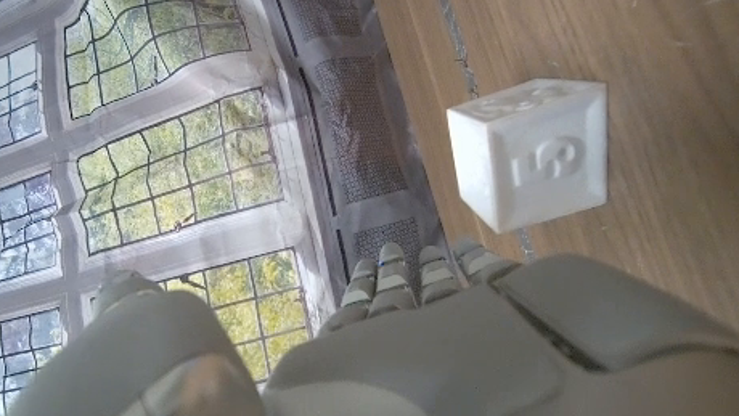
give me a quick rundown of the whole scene A grey robot hand with several fingers comes in from the bottom of the view. A white cube with raised markings sits on a wood-look surface at the right. On the left is what looks like a wrinkled printed backdrop showing leaded windows with greenery behind them.
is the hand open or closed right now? Open, not holding anything
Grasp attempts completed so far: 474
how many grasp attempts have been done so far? 474 grasp attempts have been completed so far.
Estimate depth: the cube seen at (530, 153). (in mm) 177 mm
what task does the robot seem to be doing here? It looks like the robot hand is reaching toward a white cube, probably to pick it up.
